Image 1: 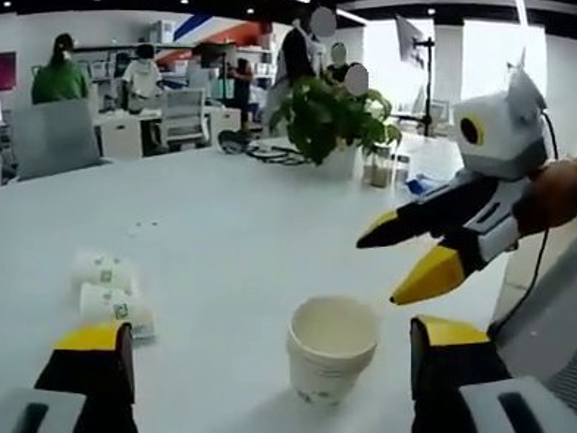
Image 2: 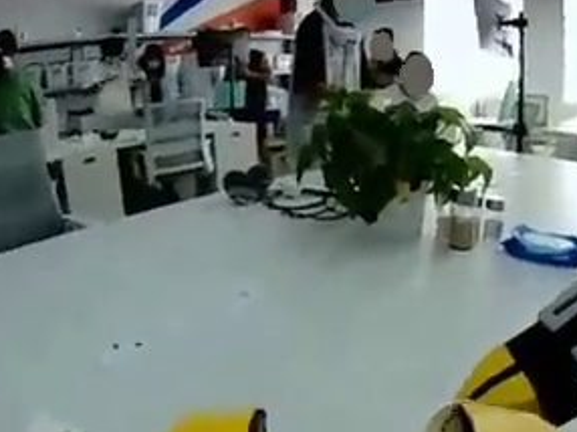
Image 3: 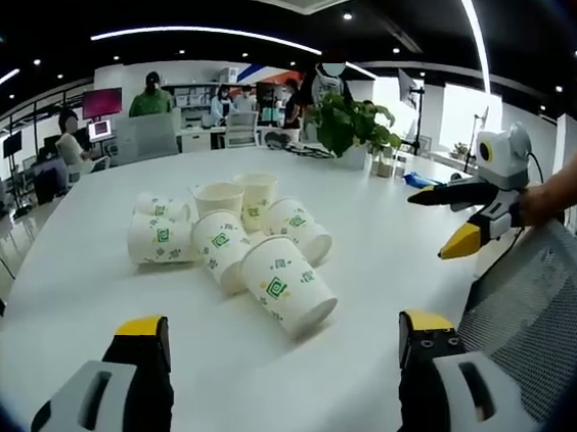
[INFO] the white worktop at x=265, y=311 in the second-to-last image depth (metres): 0.635
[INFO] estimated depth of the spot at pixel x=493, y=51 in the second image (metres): 1.892
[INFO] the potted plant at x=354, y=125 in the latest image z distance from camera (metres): 0.713
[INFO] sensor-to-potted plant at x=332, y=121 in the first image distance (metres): 0.804
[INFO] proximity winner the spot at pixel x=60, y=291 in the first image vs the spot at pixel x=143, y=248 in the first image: spot at pixel x=60, y=291 in the first image
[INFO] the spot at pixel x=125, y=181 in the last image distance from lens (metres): 0.592
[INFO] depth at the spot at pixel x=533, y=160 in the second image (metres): 1.650
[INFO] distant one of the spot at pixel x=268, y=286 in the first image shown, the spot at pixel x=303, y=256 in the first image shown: spot at pixel x=303, y=256 in the first image shown
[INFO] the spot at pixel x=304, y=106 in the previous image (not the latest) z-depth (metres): 1.714
